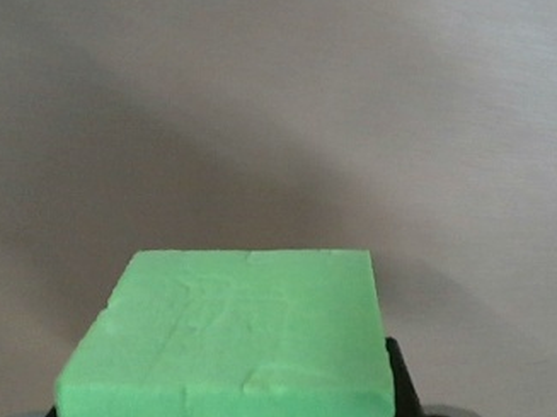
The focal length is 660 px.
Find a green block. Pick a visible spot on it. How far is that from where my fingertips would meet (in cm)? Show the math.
Where the fingertips would meet: at (248, 363), depth: about 16.4 cm
Green block: at (225, 394), depth: about 10.7 cm
Ahead = object depth - fingertip depth = 10.7 - 16.4 = -5.7 cm
Right of the fingertips: about 0.0 cm
Down from the fingertips: about -1.6 cm
Total distance = sqrt(ahead^2 + right^2 + down^2) = sqrt((-5.7)^2 + 0.0^2 + (-1.6)^2) = 5.9 cm
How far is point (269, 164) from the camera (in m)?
0.20
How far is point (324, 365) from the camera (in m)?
0.11
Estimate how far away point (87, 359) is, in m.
0.12
